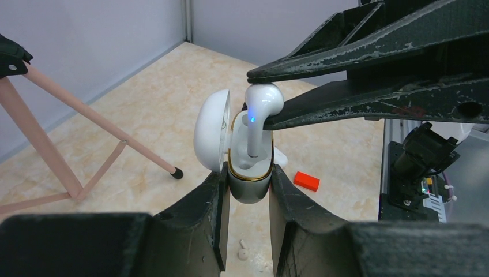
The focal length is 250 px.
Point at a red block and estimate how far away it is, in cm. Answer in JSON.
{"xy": [304, 180], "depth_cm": 52.0}
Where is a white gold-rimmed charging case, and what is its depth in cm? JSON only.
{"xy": [219, 138], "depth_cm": 11.3}
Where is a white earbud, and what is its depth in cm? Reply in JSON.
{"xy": [263, 97], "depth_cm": 9.5}
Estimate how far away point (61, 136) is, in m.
0.54
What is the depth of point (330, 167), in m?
0.57
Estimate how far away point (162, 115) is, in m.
0.62
